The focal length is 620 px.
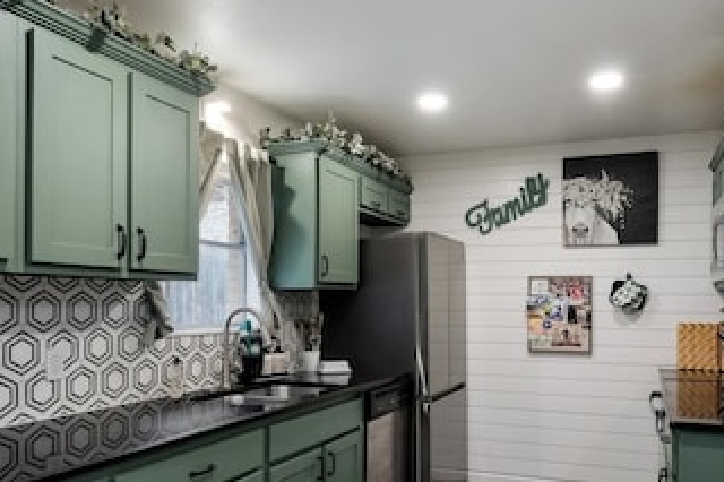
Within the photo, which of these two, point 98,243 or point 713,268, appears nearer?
point 98,243

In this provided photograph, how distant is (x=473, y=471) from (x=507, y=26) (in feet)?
11.0

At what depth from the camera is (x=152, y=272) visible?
2.53m

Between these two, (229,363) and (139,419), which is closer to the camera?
(139,419)

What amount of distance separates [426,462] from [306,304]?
133 cm

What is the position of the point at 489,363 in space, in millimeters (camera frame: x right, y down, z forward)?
(1009, 972, 4768)

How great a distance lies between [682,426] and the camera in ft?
7.18

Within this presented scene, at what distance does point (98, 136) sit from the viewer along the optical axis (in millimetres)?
2328

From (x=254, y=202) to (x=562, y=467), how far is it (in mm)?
2964

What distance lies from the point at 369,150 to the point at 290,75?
3.30 ft

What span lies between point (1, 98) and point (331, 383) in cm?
219

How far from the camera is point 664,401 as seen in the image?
2777 mm

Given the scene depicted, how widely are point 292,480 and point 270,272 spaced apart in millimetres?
1417

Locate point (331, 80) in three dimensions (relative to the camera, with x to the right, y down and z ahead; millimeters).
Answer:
(-157, -856, 3539)

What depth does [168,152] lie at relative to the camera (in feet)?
8.72

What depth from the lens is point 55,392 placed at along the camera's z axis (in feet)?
7.96

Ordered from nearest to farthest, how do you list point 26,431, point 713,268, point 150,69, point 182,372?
point 26,431, point 150,69, point 182,372, point 713,268

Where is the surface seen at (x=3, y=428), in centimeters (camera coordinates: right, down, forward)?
(-125, 67, 219)

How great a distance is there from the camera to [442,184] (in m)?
5.08

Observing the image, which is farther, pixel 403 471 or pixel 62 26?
pixel 403 471

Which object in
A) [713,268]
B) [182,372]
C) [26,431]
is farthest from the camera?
[713,268]

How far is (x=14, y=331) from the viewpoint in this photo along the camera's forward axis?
2.29m

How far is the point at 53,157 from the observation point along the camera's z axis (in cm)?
215
